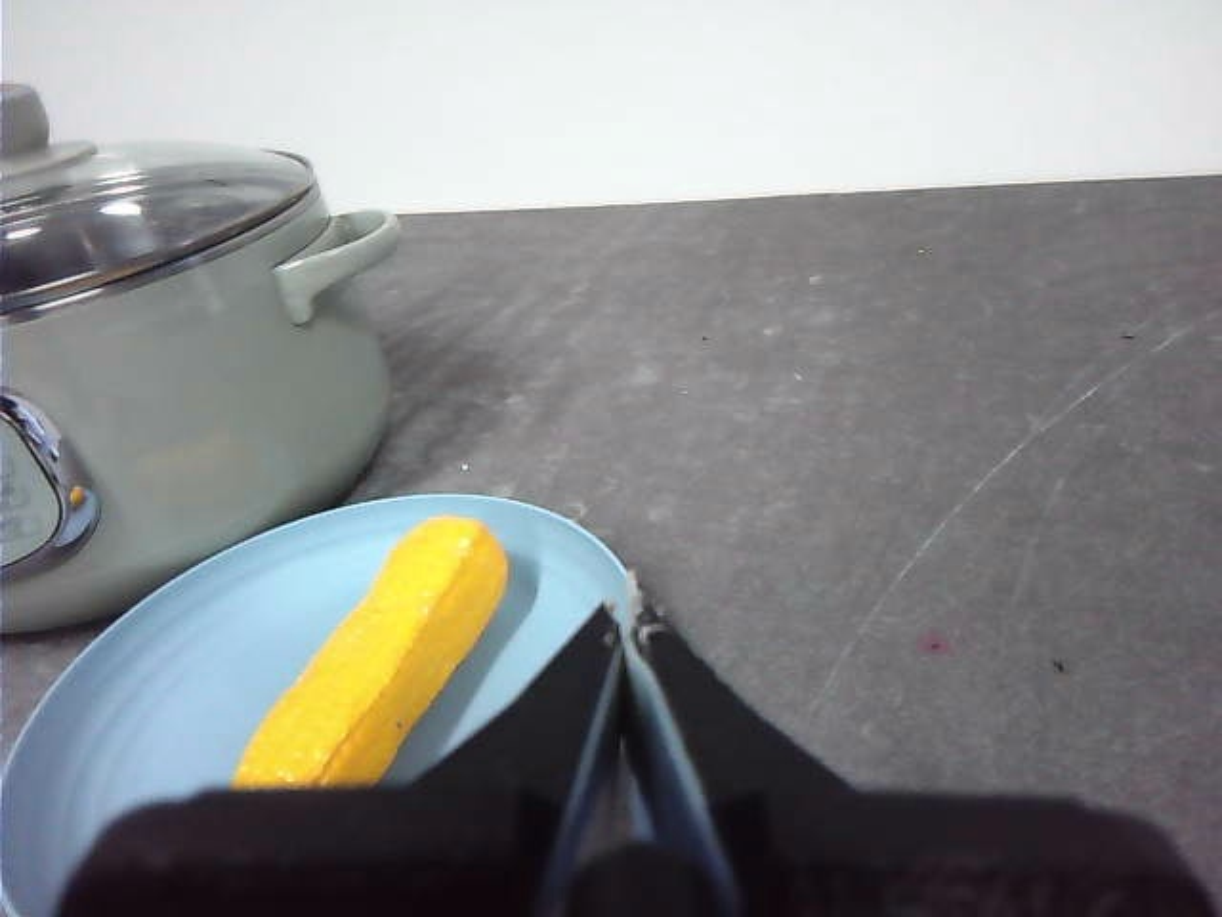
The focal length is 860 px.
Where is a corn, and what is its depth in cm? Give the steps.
Location: (384, 660)
Endpoints: (333, 635), (429, 708)
Size in pixels = sqrt((429 - 333)^2 + (708 - 635)^2) = 121 px
True size ≈ 3.8 cm
Depth = focal length * true size / size in pixels = 860 * 3.8 / 121 = 27.0 cm
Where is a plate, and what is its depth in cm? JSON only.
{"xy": [155, 690], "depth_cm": 30.4}
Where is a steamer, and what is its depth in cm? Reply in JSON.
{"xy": [174, 402], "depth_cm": 31.6}
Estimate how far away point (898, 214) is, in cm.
67.0
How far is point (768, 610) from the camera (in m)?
0.32
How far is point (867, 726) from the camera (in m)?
0.27
